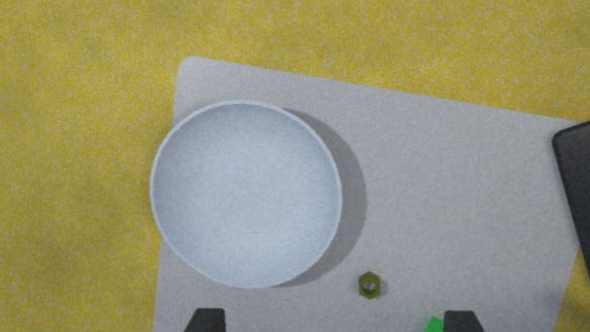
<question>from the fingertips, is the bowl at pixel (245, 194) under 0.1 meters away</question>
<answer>no</answer>
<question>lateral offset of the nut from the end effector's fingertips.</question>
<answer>0.036 meters to the right</answer>
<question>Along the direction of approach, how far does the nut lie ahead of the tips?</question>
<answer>0.229 meters</answer>
